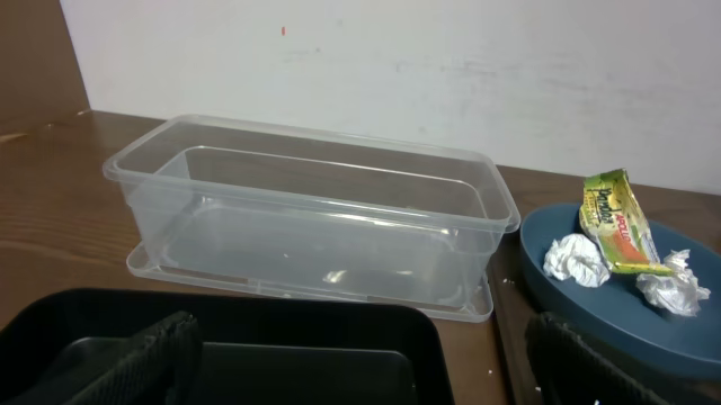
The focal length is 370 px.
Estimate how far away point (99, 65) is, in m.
0.606
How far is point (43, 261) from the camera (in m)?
0.325
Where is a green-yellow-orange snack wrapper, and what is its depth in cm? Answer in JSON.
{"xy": [614, 224], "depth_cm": 37.9}
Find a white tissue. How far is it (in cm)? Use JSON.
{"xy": [575, 260], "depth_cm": 35.5}
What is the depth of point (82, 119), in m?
0.606
